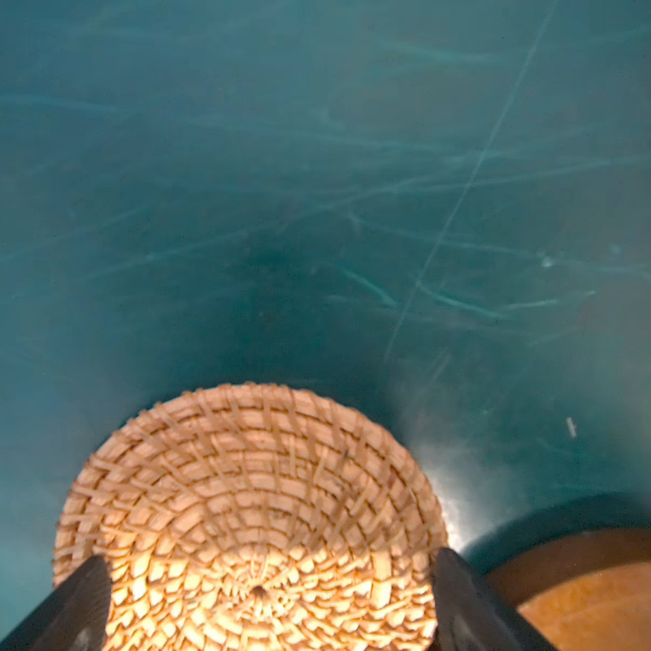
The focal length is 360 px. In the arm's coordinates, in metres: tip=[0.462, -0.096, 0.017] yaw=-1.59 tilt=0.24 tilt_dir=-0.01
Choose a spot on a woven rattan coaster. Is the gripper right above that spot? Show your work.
Woven rattan coaster: at (260, 514)
Going straight down, the gripper lands at: (272, 544)
Offset right in the picture ~ -0.003 m
Offset up in the picture ~ 0.012 m
Picture right, in the arm's axes = (cos(yaw), sin(yaw)) = (cos(-1.59), sin(-1.59)) = (-0.019, -1.000)
Picture up, in the arm's axes = (-sin(yaw), cos(yaw)) = (1.000, -0.019)
Move = offset right * picture right + offset up * picture up = -0.003 * (-0.019, -1.000) + 0.012 * (1.000, -0.019) = (0.012, 0.003) m
New position = tip + move = (0.462, -0.096) + (0.012, 0.003) = (0.474, -0.093) m
Length of the move = sqrt(0.012**2 + 0.003**2) = 0.012 m
Lined up (within 0.02 m)? 0.012 < 0.02, so yes
